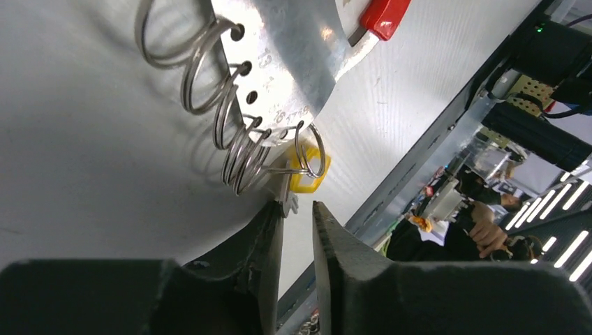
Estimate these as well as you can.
1. how far away is the spot at (195, 49) from the camera in this shot
The camera is 68 millimetres from the spot at (195, 49).
2. The spot at (396, 232) is how far from the camera?
About 1128 millimetres from the camera.
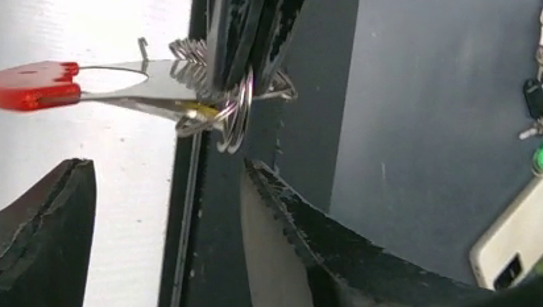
3. how far away is the spot at (376, 40) from the camera in this shot
The camera is 514 millimetres from the spot at (376, 40).
4. The spot at (472, 108) is how far from the camera?
About 615 millimetres from the camera.
